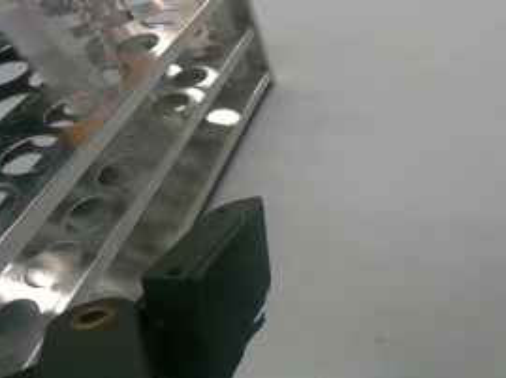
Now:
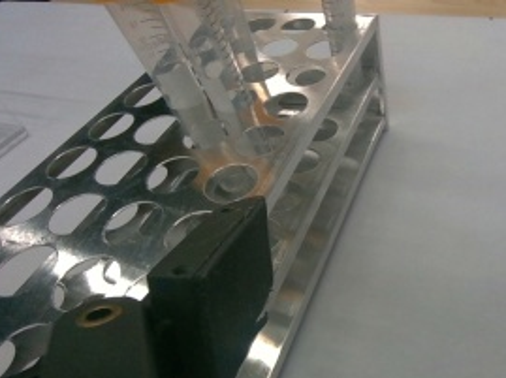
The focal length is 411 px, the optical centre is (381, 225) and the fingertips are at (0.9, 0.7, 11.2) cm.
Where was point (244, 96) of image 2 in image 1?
[95, 38]
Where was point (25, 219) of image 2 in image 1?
out of view
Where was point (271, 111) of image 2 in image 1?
[124, 51]
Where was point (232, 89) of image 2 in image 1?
[84, 35]
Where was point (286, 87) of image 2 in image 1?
[141, 30]
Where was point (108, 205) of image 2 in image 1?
out of view
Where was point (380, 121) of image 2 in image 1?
[264, 75]
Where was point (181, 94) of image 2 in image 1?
[31, 43]
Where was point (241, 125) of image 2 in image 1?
[91, 63]
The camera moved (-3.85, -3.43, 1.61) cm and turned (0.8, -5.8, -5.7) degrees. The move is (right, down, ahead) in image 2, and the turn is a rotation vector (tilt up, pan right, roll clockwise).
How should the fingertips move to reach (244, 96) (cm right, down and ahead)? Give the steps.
Same point in image 1: (95, 38)
Lens distortion: small
Without the rotation = (95, 38) rotated by (-0.8, 5.8, 5.7) degrees = (172, 32)
Parallax in x = 172 - 244 = -72 px
Pixels from centre = 172 - 381 = -209 px
Depth = (focal length * move right - pixels from centre * move ahead) / parallax = (411 * (-3.85) - (-209) * 1.61) / (-72) = (-1582.35 - (-336.49)) / (-72) = -1245.86 / (-72) = 17.3 cm
Right of the camera = (x - centre x) * depth / focal length = (244 - 381) * 17.3 / 411 = -5.8 cm
Down from the camera = (y - centre y) * depth / focal length = (96 - 225) * 17.3 / 411 = -5.4 cm
Offset = (right, down, depth) - fingertips = (-5.8, -5.4, 17.3) - (0.9, 0.7, 11.2) = (-6.7, -6.1, 6.1) cm
Between the fingers? no
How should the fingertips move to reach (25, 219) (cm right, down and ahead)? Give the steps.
Same point in image 1: out of view, so can't triangulate
Depth ~ 14.9 cm
Right of the camera ~ -13.1 cm
Down from the camera ~ -0.2 cm
Offset = (right, down, depth) - fingertips = (-13.1, -0.2, 14.9) - (0.9, 0.7, 11.2) = (-14.0, -0.9, 3.7) cm
Between the fingers? no
